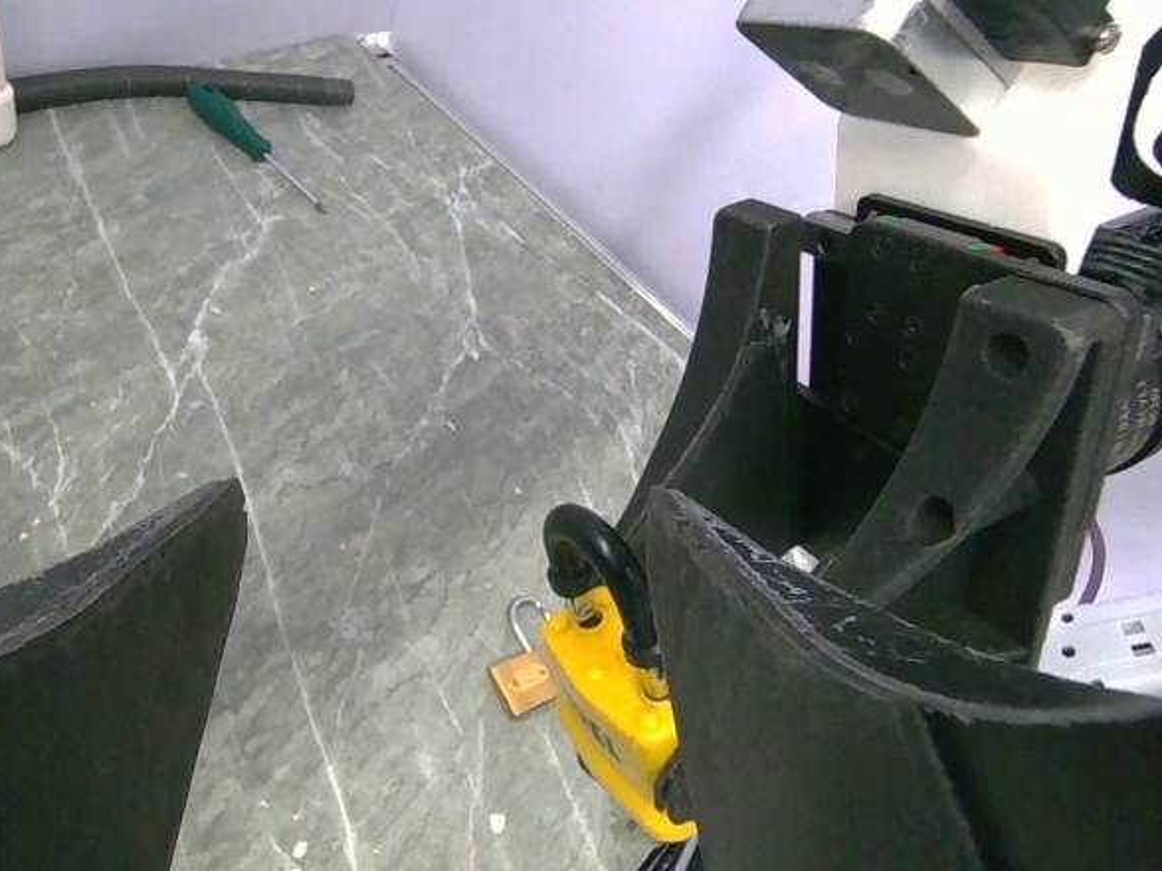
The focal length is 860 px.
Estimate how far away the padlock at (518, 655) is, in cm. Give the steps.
Actual size ~ 7.1 cm
Endpoints: (512, 601), (525, 713)
Apparent size = sqrt((525 - 512)**2 + (713 - 601)**2) = 113 px
Depth = focal length * actual size / apparent size = 860 * 7.1 / 113 = 54.0 cm
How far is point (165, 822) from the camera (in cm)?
11.2
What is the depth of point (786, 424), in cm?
21.8
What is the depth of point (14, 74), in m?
0.67
